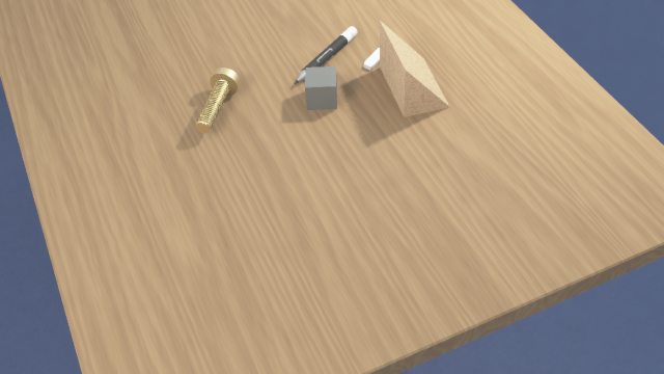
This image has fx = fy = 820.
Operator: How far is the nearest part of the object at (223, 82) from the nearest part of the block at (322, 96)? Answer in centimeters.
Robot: about 9 centimetres
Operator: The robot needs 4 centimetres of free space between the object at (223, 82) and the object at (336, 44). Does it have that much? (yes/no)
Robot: yes
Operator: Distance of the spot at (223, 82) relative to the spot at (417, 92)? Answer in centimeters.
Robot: about 25 centimetres
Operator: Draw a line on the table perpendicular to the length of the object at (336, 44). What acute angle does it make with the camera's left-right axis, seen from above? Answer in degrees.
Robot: about 40°
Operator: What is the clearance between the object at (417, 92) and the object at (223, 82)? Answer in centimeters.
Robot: about 19 centimetres
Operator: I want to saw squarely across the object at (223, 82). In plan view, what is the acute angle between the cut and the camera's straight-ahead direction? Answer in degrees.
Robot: about 76°
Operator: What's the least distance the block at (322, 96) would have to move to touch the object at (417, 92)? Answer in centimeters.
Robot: about 7 centimetres
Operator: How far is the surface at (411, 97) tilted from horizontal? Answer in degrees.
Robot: about 90°
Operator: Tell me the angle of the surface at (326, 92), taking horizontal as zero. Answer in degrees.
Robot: about 90°
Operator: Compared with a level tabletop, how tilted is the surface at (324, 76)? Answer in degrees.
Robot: about 0°
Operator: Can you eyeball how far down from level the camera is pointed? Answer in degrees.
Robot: about 48°
